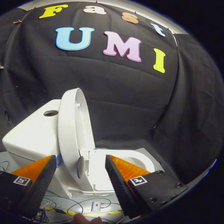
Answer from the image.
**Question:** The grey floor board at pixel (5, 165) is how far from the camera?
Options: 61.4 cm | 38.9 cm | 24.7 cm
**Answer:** 38.9 cm

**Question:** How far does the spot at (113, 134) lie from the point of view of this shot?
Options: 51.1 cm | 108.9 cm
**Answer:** 108.9 cm

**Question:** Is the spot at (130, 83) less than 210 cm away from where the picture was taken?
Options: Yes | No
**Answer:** Yes

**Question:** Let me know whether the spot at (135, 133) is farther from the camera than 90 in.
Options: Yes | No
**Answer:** No

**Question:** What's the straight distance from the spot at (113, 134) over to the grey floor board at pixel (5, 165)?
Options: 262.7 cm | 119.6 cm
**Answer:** 119.6 cm

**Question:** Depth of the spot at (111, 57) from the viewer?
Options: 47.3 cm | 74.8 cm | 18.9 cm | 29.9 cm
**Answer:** 74.8 cm

